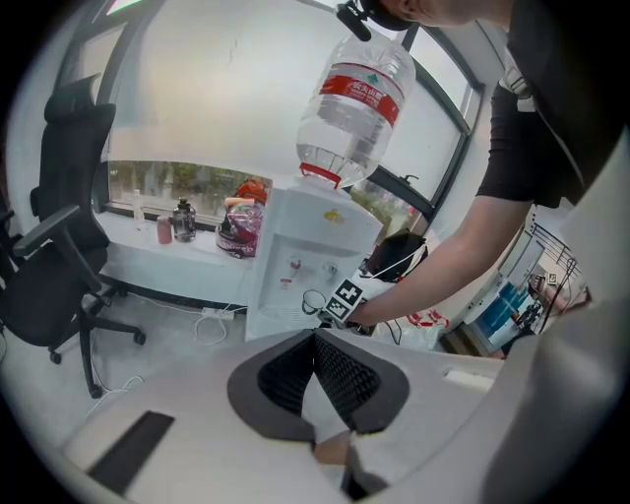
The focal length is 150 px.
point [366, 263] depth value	1204mm
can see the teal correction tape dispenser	no
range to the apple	apple not found
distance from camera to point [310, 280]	459mm
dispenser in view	yes
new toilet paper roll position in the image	not in view
